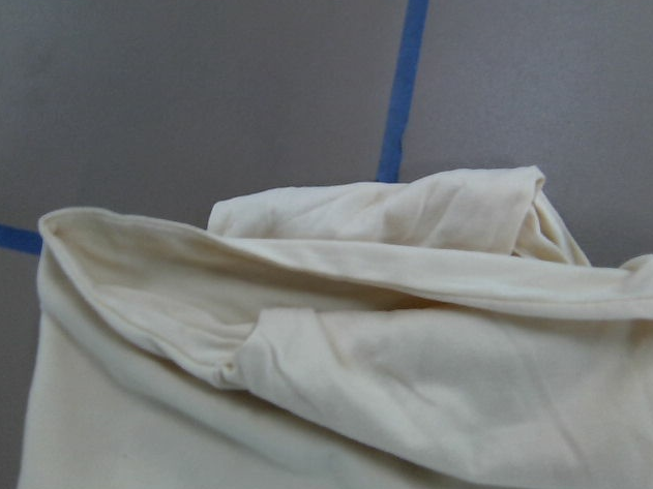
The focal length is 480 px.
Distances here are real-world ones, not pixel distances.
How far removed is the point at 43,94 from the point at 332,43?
0.14 m

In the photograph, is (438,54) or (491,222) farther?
(438,54)

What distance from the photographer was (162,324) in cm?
17.1

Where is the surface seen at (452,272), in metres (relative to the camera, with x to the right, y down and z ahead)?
(0.047, 0.011, 0.180)

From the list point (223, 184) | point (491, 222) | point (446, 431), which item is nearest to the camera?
point (446, 431)

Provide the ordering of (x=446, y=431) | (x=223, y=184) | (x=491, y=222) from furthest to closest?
(x=223, y=184)
(x=491, y=222)
(x=446, y=431)

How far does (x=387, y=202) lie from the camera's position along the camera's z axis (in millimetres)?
197

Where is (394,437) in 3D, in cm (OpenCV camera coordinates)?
(2.3, 6.6, 16.3)

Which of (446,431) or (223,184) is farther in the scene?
(223,184)

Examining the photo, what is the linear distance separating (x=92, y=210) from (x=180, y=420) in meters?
0.08

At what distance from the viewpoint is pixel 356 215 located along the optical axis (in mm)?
196

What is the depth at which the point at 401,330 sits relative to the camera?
0.572 feet

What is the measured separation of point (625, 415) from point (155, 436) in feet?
0.56

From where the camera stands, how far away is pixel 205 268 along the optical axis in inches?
7.41

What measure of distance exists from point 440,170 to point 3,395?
8.26 inches

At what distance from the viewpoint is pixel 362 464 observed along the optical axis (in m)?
0.17

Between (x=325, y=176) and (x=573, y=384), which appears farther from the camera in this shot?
(x=325, y=176)

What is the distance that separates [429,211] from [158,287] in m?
0.11

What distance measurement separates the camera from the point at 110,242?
0.588ft

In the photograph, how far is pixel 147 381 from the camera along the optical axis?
17.2cm

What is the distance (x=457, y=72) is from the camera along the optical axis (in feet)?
0.74

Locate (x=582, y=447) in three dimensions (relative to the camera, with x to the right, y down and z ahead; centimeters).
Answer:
(9.1, 7.2, 16.9)

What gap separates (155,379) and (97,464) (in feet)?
0.12
